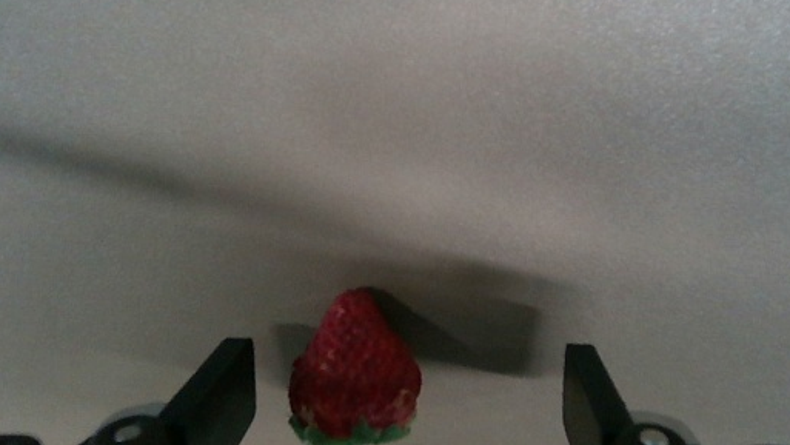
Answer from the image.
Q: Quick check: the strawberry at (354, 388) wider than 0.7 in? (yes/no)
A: Yes.
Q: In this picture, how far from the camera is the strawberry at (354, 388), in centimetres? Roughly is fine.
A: 14 cm.
